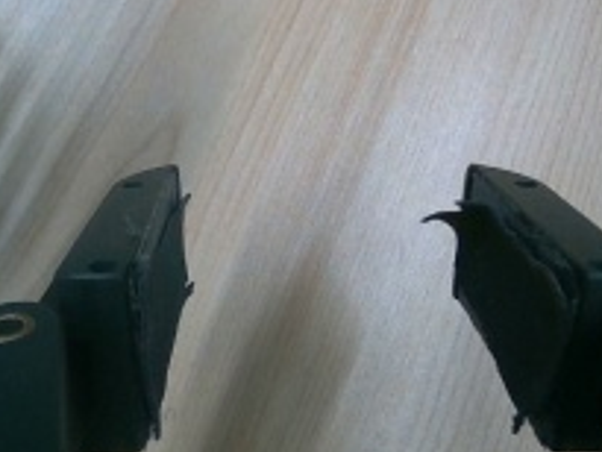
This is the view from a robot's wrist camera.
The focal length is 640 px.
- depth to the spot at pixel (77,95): 5.3 inches
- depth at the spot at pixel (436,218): 5.5 inches
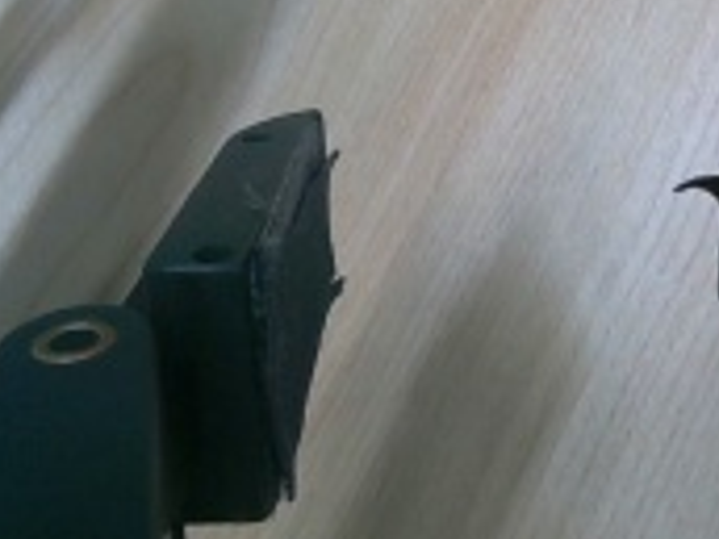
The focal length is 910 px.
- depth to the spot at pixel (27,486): 2.4 inches
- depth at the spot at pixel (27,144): 5.2 inches
